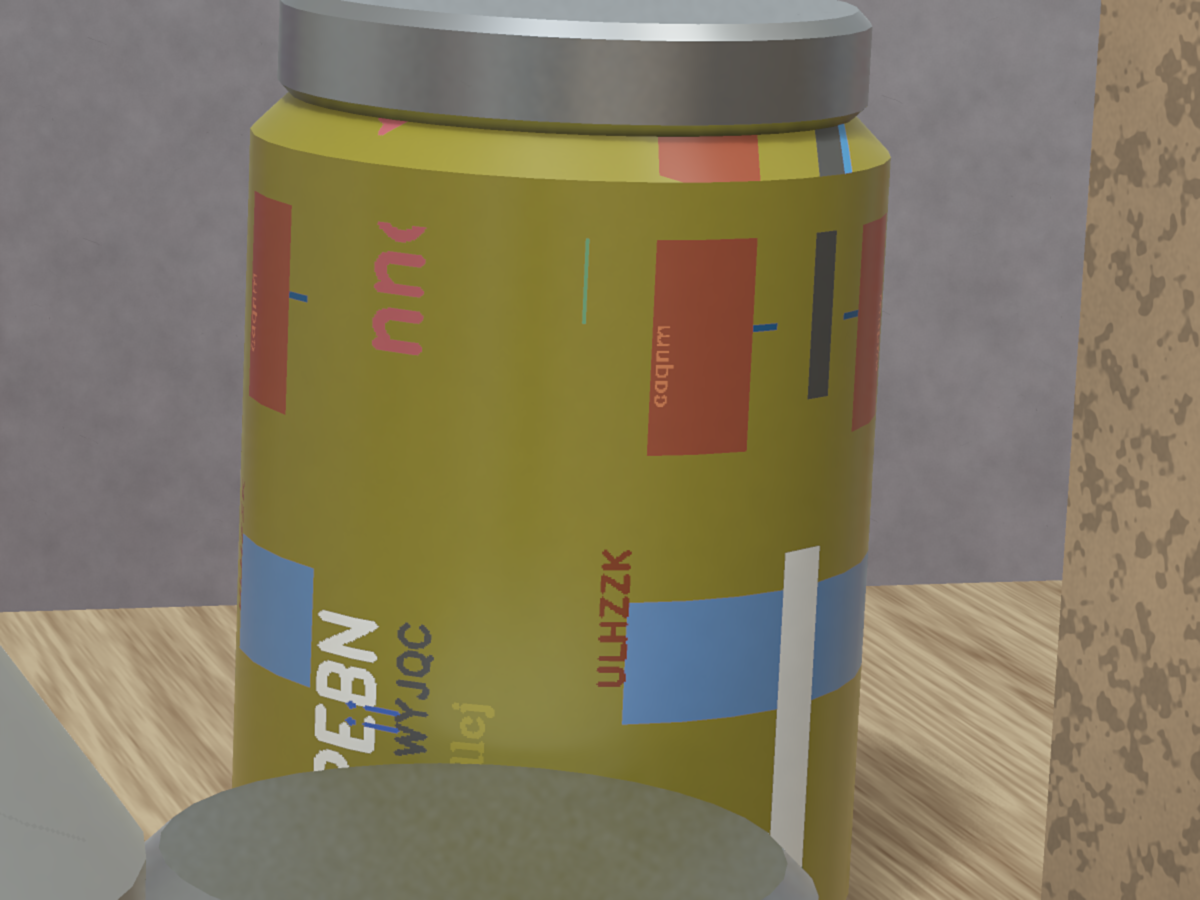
deeper of the spot at pixel (166, 504) and the spot at pixel (278, 287):
the spot at pixel (166, 504)
distance from camera to the jar near (565, 398):
21 inches
point-to-point distance the spot at pixel (680, 803)–the jar near (565, 398):
2 inches
